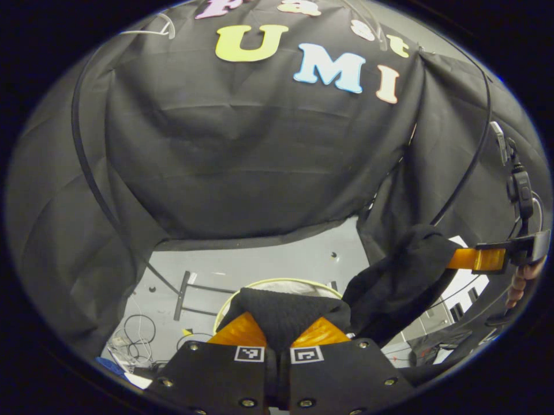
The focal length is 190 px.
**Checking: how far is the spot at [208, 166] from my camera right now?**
76.7 centimeters

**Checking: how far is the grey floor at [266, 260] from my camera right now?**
112.6 centimeters

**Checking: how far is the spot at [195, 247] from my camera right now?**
106.8 centimeters

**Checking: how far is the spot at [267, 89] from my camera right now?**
57.4 centimeters

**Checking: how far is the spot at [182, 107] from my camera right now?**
56.1 centimeters

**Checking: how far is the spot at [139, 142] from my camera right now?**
59.0 centimeters

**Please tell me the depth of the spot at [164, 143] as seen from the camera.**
64.4 centimeters

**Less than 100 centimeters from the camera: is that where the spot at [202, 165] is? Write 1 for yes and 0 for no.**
1

